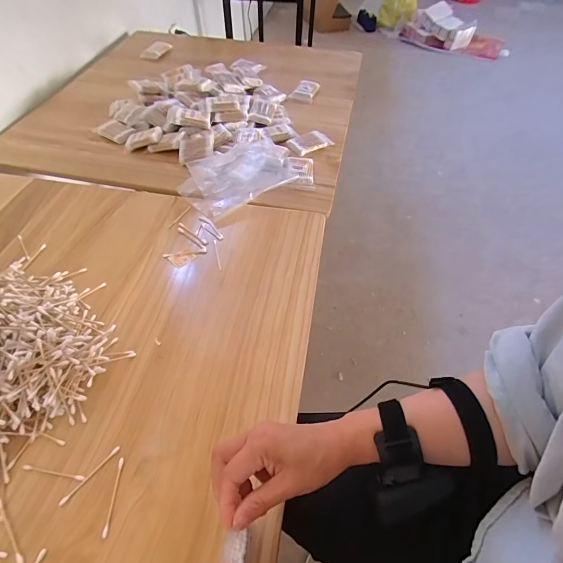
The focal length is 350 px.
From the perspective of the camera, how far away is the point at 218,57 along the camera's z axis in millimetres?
1313

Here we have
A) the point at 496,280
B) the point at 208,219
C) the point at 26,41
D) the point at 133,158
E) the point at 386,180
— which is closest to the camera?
the point at 208,219

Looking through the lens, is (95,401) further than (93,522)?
Yes

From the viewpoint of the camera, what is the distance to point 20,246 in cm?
60.0

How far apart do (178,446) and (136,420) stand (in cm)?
6.2

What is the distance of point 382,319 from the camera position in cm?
115.4

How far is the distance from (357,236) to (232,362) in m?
1.033

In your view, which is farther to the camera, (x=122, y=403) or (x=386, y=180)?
(x=386, y=180)

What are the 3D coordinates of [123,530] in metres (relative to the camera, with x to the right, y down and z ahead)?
(-0.159, 0.251, 0.350)

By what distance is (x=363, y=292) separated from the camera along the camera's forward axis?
3.985 feet

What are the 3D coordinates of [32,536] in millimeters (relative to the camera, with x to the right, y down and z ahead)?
(-248, 253, 346)

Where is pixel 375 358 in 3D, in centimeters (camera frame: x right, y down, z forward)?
(28.6, 23.5, 106.2)

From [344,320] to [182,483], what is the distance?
2.741 ft

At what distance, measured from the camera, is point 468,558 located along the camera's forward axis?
28.3 centimetres

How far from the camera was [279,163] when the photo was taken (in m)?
0.725

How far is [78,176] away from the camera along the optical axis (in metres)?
0.743

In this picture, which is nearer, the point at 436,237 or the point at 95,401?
the point at 95,401

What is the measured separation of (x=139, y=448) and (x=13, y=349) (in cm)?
19.4

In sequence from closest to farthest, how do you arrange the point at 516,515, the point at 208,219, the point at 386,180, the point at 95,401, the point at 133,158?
the point at 516,515
the point at 95,401
the point at 208,219
the point at 133,158
the point at 386,180

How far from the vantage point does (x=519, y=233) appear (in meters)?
1.567

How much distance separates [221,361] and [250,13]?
2.625m

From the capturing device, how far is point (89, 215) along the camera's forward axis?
25.76 inches

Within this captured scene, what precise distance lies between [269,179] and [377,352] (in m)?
0.658
